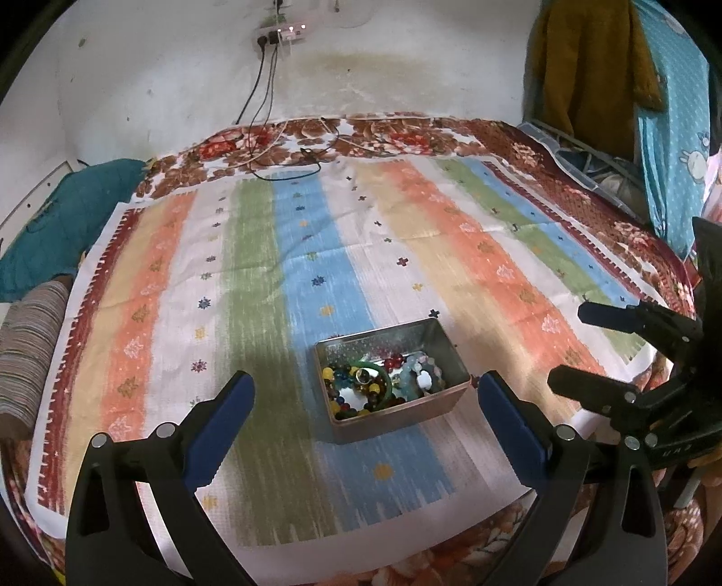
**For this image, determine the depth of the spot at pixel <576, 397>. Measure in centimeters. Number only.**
10

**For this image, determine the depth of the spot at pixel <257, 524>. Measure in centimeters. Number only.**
19

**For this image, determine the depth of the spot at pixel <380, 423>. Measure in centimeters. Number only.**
24

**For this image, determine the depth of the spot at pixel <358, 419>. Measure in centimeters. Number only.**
22

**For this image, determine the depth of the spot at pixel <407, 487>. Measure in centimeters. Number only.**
22

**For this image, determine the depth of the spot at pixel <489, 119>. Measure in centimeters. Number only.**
104

